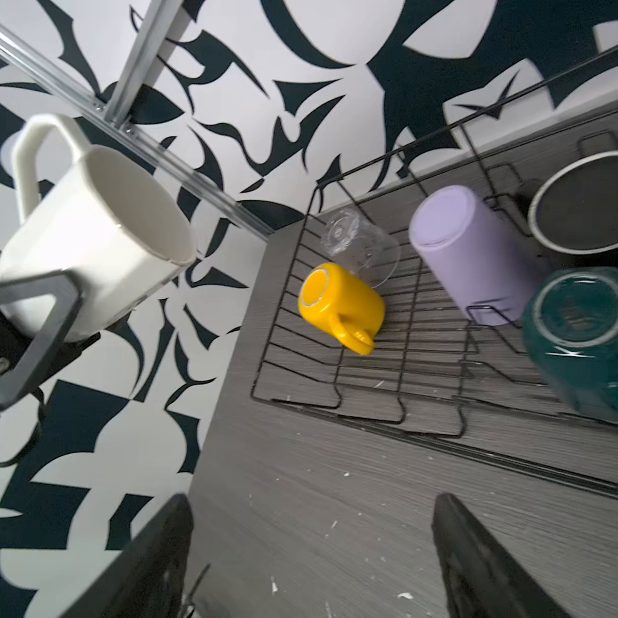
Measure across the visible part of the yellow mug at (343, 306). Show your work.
Real size ~ 11.6 cm
Opposite edges: (304, 281), (378, 329)
Size in pixels = sqrt((378 - 304)**2 + (329 - 281)**2) = 88 px
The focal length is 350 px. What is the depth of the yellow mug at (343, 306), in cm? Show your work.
Depth = focal length * real size / size in pixels = 350 * 11.6 / 88 = 46.1 cm
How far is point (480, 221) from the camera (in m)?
0.273
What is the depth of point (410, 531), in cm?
36.8
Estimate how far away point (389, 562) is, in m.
0.371
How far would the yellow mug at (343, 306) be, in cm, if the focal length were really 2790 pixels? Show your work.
Depth = focal length * real size / size in pixels = 2790 * 11.6 / 88 = 367.8 cm
